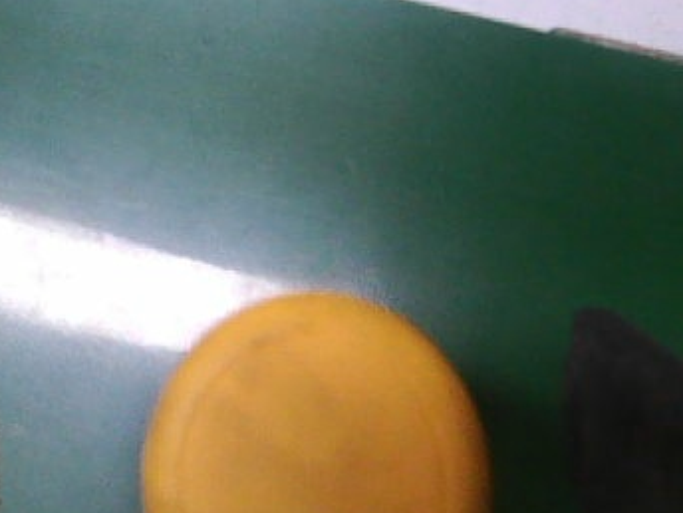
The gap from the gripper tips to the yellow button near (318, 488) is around 1.4 cm.
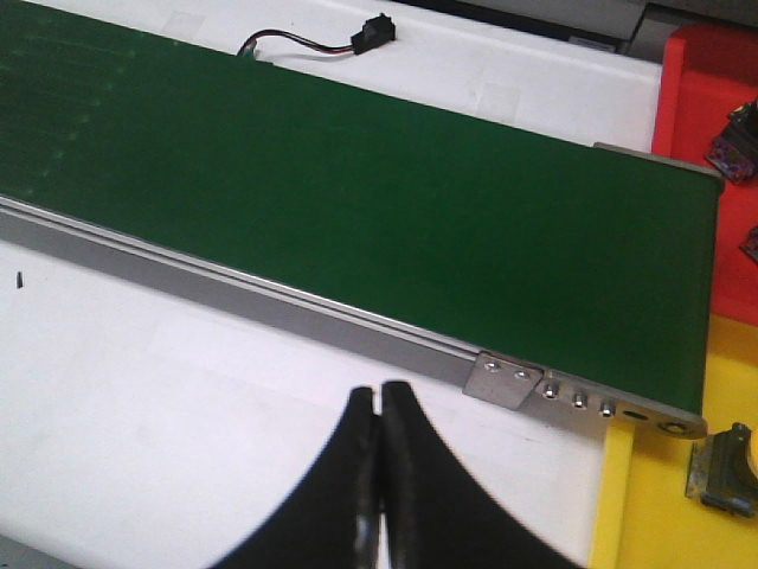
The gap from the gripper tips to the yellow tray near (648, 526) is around 27.5 cm.
